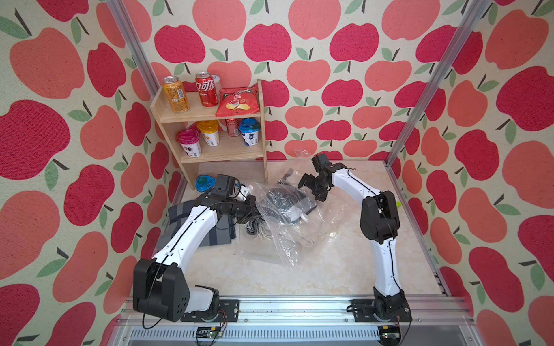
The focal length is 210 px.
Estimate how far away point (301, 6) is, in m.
0.741
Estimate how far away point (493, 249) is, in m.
0.658
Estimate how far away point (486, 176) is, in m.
0.680
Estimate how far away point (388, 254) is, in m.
0.617
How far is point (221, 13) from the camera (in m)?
0.751
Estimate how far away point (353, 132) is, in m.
1.131
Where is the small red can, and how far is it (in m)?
(232, 124), 0.981 m
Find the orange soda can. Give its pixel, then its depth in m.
(177, 98), 0.751 m
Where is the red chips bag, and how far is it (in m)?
(243, 101), 0.788 m
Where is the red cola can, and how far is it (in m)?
(205, 82), 0.749 m
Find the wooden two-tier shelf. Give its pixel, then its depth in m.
(196, 136), 0.896 m
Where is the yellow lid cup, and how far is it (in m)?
(209, 129), 0.927 m
